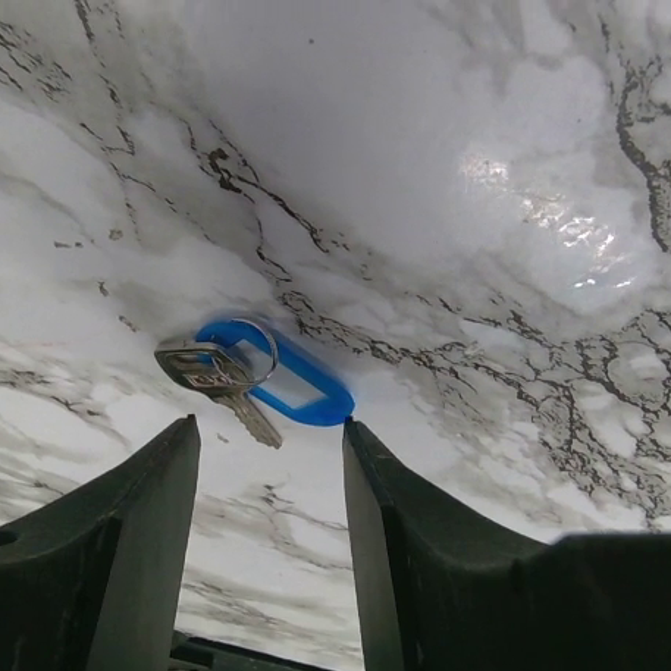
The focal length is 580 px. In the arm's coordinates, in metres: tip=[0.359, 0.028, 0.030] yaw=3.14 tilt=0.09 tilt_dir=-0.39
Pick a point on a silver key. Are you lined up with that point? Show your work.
Silver key: pixel (204, 367)
Spot straight below the gripper: (275, 391)
Offset right in the image ≈ -0.018 m
Offset up in the image ≈ 0.011 m
Image right, in the arm's axes = (cos(yaw), sin(yaw)) = (cos(3.14), sin(3.14)) = (-1.000, 0.002)
Image up, in the arm's axes = (-sin(yaw), cos(yaw)) = (-0.002, -1.000)
Move = offset right × image right + offset up × image up = -0.018 × (-1.000, 0.002) + 0.011 × (-0.002, -1.000) = (0.018, -0.011) m
Goal = tip + move = (0.359, 0.028) + (0.018, -0.011) = (0.377, 0.017) m
Distance to move = √(0.018² + (-0.011)²) = 0.021 m
Lined up (within 0.02 m)? 0.021 ≥ 0.02, so no
